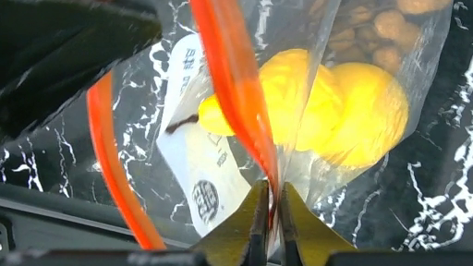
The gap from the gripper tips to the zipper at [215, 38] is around seven centimetres.
